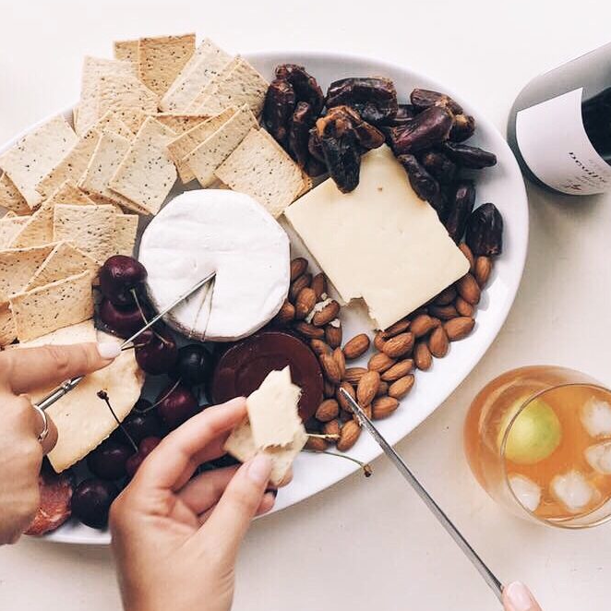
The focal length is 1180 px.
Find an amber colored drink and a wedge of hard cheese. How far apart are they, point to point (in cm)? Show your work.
Amber colored drink: at (556, 446), depth ≈ 73.2 cm
Wedge of hard cheese: at (378, 240), depth ≈ 76.3 cm
Difference across the image ≈ 16.7 cm
Depth difference = 76.3 − 73.2 = 3.1 cm
Total distance = √(difference across the image² + depth difference²) = √(16.7² + 3.1²) = 17.0 cm
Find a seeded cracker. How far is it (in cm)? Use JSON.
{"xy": [147, 168], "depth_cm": 75.7}
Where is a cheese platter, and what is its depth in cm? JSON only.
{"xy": [232, 241], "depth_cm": 76.0}
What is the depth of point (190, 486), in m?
0.720
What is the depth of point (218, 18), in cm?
80.7
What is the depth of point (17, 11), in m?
0.809
